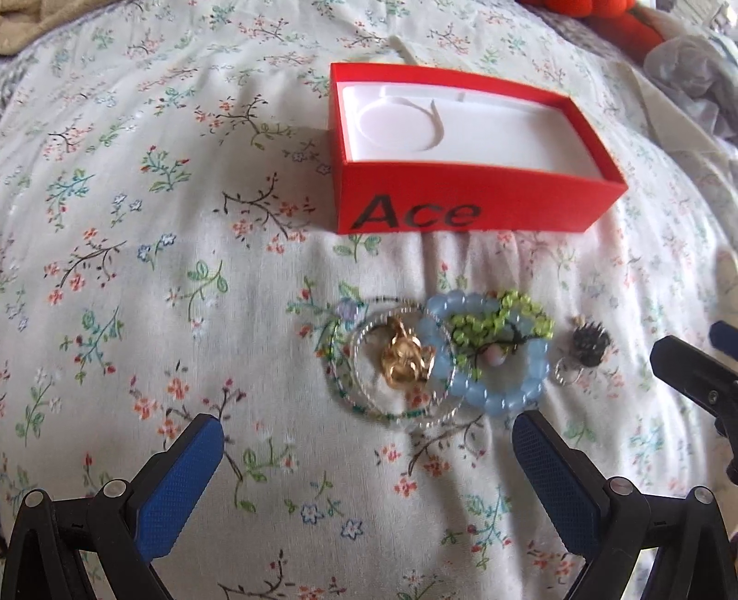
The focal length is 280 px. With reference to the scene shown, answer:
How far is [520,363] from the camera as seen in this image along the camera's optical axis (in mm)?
168

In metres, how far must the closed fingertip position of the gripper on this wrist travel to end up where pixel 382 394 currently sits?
0.03

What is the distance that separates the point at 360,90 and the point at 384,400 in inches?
6.96

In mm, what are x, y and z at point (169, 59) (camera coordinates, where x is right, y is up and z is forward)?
(-211, 265, 236)

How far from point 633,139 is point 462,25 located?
0.27m

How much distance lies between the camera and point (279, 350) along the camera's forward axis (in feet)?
0.51

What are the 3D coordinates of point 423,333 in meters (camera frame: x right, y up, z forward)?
(0.027, -0.011, 0.169)

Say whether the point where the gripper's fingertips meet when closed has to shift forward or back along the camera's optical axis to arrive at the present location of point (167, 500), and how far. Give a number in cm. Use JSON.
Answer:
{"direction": "back", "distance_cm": 6.4}

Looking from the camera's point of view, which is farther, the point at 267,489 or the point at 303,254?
the point at 303,254

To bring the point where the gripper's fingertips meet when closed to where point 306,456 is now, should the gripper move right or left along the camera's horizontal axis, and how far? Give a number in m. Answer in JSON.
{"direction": "left", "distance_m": 0.027}

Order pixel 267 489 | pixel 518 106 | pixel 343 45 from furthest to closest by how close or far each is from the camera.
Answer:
pixel 343 45 → pixel 518 106 → pixel 267 489

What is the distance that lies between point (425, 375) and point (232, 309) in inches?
3.88

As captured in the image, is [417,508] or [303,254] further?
[303,254]

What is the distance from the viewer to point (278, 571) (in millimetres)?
111

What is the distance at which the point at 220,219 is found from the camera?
0.17 metres

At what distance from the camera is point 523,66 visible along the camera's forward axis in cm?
33.2

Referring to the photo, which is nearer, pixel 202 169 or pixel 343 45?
pixel 202 169

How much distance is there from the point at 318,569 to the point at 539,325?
162mm

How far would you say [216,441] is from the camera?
0.10m

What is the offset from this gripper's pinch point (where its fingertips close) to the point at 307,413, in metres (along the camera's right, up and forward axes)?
(-0.028, -0.011, 0.015)

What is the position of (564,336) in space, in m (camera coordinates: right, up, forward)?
(0.114, -0.015, 0.176)

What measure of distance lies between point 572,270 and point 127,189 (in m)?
0.29

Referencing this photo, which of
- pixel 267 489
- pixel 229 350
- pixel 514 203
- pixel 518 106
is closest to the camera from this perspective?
pixel 267 489

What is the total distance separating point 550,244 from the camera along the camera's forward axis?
0.20 metres

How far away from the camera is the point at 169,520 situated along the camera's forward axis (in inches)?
2.57

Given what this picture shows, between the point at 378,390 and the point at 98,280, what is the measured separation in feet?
0.53

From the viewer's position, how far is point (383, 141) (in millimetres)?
169
